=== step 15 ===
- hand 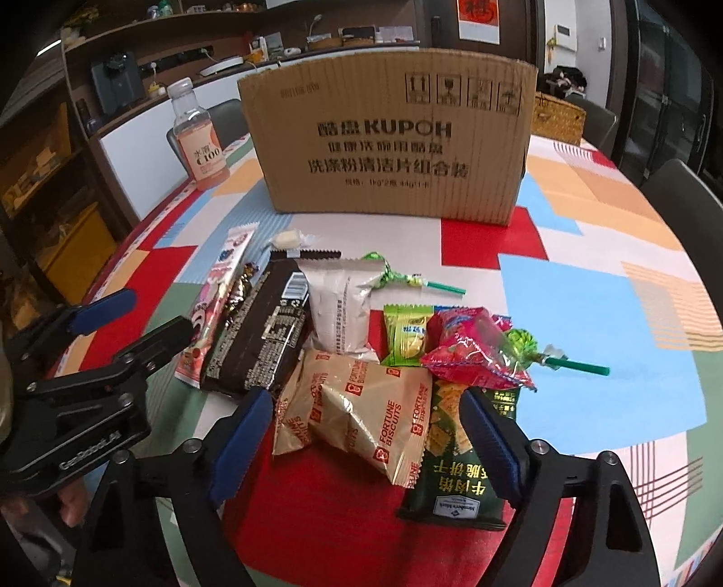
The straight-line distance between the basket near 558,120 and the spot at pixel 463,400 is 637 mm.
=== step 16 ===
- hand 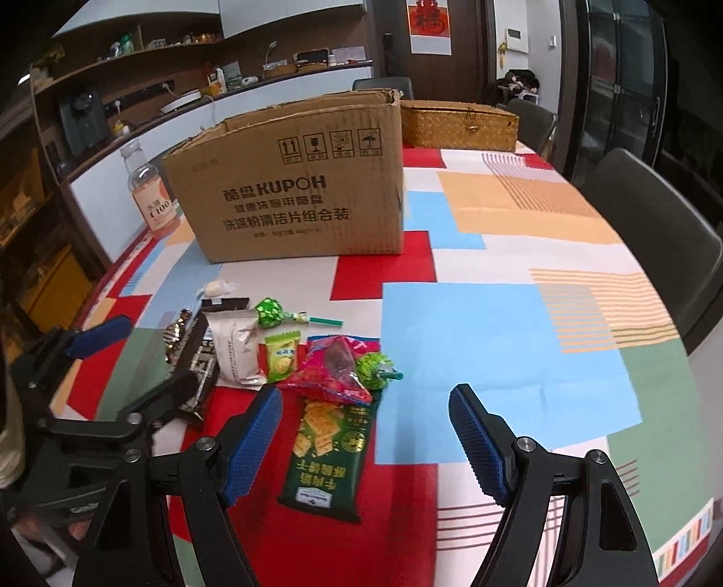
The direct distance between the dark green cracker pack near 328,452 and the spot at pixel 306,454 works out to 14 mm.
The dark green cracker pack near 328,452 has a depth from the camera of 155 mm.
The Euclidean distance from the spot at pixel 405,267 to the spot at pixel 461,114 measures 436 mm.
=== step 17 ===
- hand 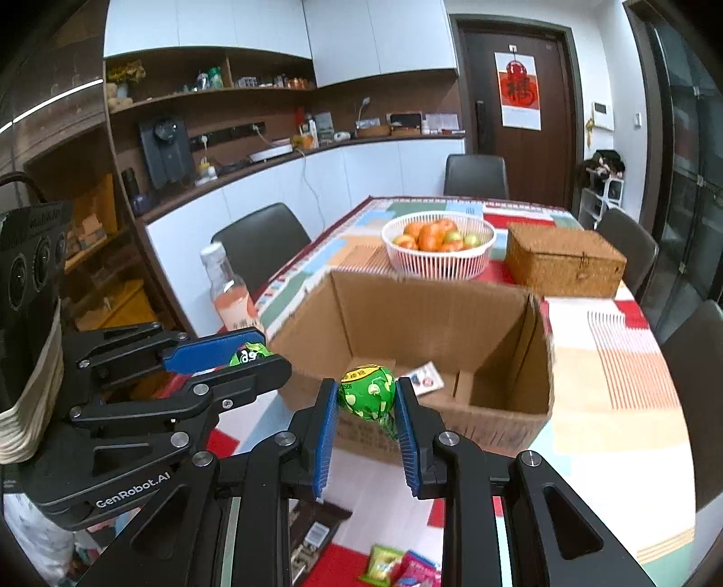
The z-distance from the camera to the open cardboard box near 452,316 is 303 mm.
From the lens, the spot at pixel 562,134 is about 1513 mm away.
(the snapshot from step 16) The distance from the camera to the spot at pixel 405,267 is 269 mm.
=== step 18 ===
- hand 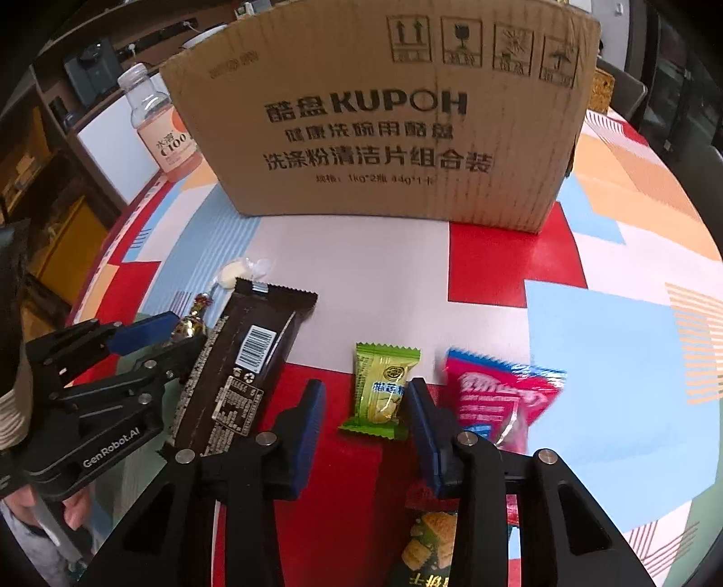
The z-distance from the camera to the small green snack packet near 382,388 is 123 mm.
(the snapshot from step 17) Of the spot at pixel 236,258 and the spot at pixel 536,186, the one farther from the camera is the spot at pixel 536,186.
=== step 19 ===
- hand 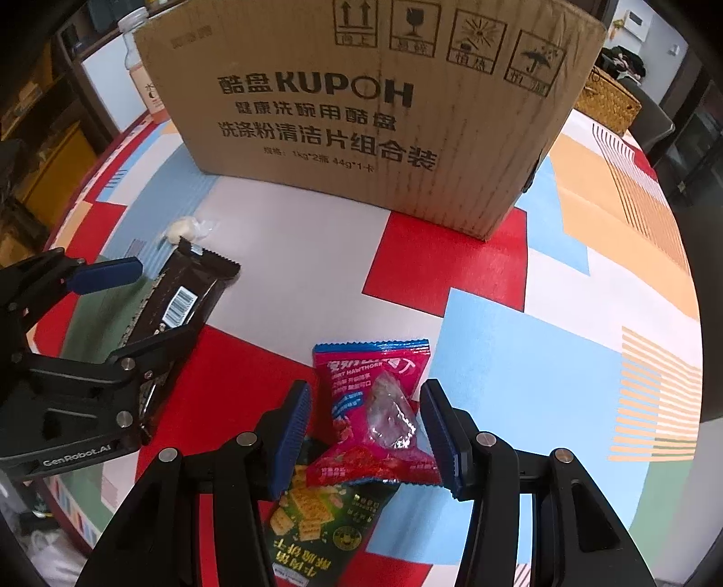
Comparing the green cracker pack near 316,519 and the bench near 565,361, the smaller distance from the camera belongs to the green cracker pack.
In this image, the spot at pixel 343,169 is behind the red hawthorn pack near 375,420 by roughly 36 mm.
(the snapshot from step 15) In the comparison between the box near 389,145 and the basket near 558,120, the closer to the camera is the box.
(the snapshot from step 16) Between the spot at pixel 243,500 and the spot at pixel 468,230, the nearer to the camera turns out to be the spot at pixel 243,500.
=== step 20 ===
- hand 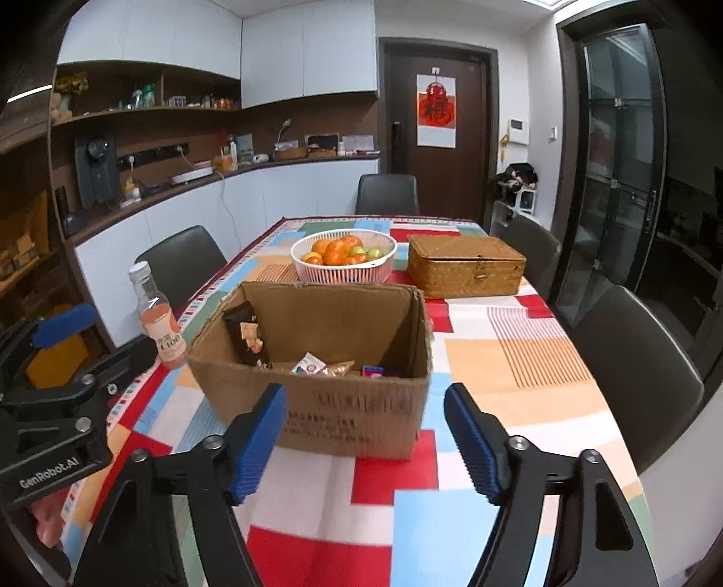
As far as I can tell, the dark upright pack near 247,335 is 329 mm from the camera.
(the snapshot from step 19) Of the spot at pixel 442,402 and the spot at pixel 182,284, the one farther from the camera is the spot at pixel 182,284.
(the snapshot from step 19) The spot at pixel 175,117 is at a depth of 125 mm.
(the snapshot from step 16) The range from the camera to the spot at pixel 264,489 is 148 mm.
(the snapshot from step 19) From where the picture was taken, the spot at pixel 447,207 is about 149 mm away.
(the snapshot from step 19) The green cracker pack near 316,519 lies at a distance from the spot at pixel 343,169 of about 190 mm.
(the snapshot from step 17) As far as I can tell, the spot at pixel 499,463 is 66 mm from the camera.
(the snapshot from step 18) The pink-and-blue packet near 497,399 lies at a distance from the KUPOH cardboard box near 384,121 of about 141 mm.
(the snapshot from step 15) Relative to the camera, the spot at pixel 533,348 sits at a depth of 133 mm.
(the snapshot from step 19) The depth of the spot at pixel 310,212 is 175 mm.
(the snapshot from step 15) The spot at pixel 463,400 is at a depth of 104 mm.
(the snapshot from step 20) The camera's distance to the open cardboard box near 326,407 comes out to 236 mm.
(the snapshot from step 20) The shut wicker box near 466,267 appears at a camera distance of 560 mm.
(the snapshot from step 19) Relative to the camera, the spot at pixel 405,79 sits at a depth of 81 mm.
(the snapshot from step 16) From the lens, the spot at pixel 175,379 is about 118 mm away.
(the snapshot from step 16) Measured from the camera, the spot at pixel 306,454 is 154 mm away.
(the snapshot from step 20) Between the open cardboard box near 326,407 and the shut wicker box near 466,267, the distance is 446 mm.
